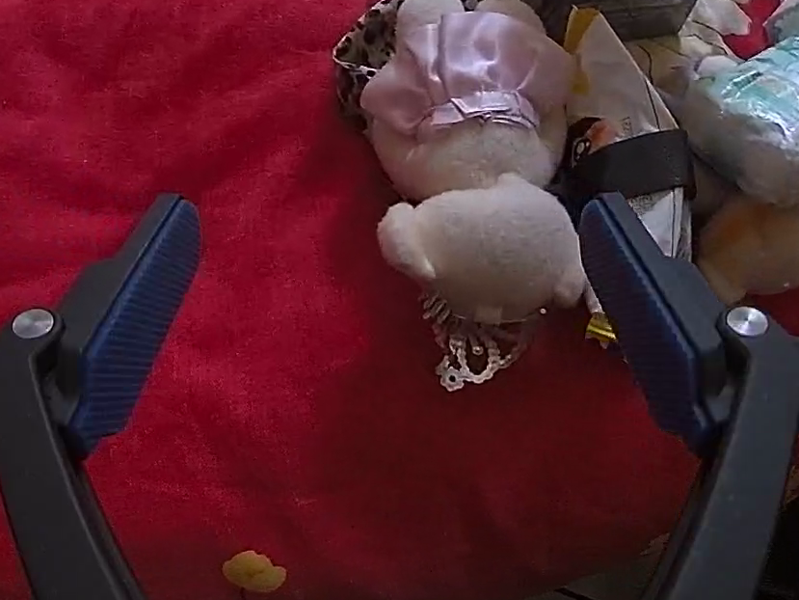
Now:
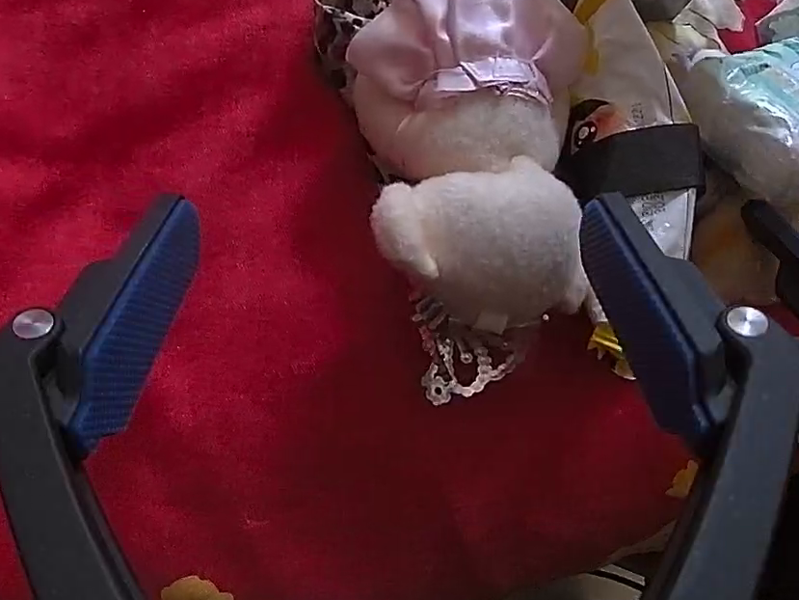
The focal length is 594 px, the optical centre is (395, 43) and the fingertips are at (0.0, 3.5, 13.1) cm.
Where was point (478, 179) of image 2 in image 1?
[468, 194]
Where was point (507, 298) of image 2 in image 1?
[497, 293]
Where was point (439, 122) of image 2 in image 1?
[436, 151]
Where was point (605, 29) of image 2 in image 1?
[590, 53]
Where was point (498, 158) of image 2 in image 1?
[487, 176]
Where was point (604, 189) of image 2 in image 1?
[604, 190]
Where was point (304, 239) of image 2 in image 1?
[338, 259]
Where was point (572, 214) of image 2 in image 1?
[556, 218]
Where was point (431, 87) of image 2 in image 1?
[428, 122]
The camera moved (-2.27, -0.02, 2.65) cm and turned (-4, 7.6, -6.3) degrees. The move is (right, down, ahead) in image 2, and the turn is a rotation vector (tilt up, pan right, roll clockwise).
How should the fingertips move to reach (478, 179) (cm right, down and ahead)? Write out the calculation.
Match in image 1: (468, 194)
Lens distortion: small
With the camera's turn undone = (468, 194) rotated by (4, -7.6, 6.3) degrees = (374, 152)
Shift in x = 374 - 478 = -104 px
Pixels from centre = 374 - 395 = -21 px
Depth = (focal length * move right - pixels from centre * move ahead) / shift = (594 * (-2.27) - (-21) * 2.65) / (-104) = (-1348.38 - (-55.65)) / (-104) = -1292.73 / (-104) = 12.4 cm
Right of the camera = (x - centre x) * depth / focal length = (478 - 395) * 12.4 / 594 = 1.7 cm
Down from the camera = (y - centre y) * depth / focal length = (179 - 43) * 12.4 / 594 = 2.8 cm
From the fingertips = (right, down, depth) - fingertips = (1.7, 2.8, 12.4) - (0.0, 3.5, 13.1) = (1.7, -0.7, -0.7) cm
Between the fingers? yes
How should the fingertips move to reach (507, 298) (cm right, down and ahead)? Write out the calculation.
Match in image 1: (497, 293)
Lens distortion: large, but it mostly cancels out here
With the camera's turn undone = (497, 293) rotated by (4, -7.6, 6.3) degrees = (391, 248)
Shift in x = 391 - 507 = -116 px
Pixels from centre = 391 - 395 = -4 px
Depth = (focal length * move right - pixels from centre * move ahead) / shift = (594 * (-2.27) - (-4) * 2.65) / (-116) = (-1348.38 - (-10.6)) / (-116) = -1337.78 / (-116) = 11.5 cm
Right of the camera ≈ 2.4 cm
Down from the camera ≈ 5.4 cm
From the fingertips = (right, down, depth) - fingertips = (2.4, 5.4, 11.5) - (0.0, 3.5, 13.1) = (2.4, 1.9, -1.6) cm
Between the fingers? maybe
